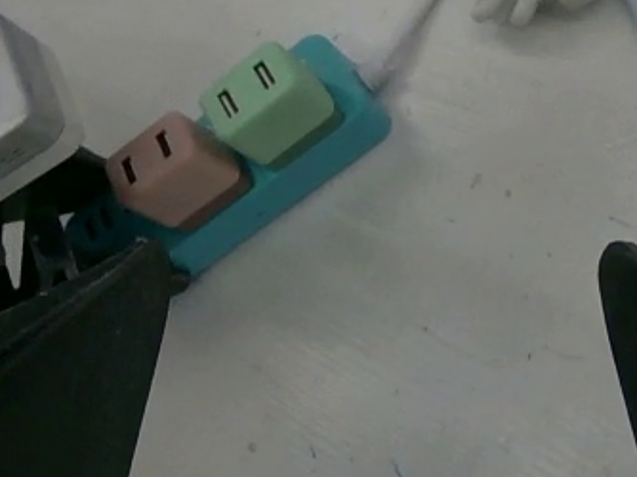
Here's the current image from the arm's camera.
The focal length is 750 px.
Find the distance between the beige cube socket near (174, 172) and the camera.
roughly 30 cm
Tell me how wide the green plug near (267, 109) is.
roughly 4 cm
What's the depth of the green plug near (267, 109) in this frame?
roughly 29 cm
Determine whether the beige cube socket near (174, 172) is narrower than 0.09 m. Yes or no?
yes
